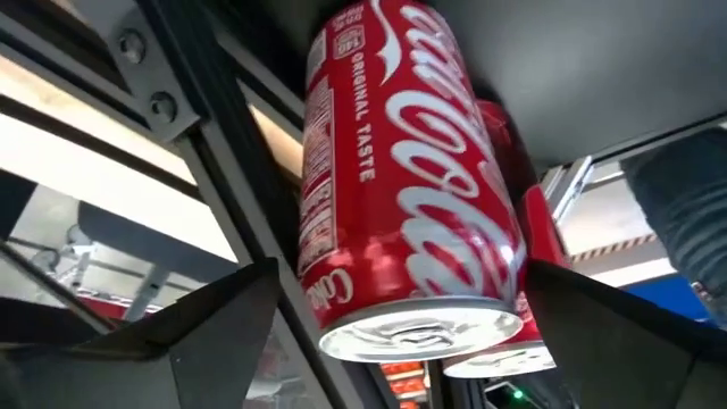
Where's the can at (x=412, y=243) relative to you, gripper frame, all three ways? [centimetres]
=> 0.1 cm to the right, 1.7 cm up, 1.6 cm back
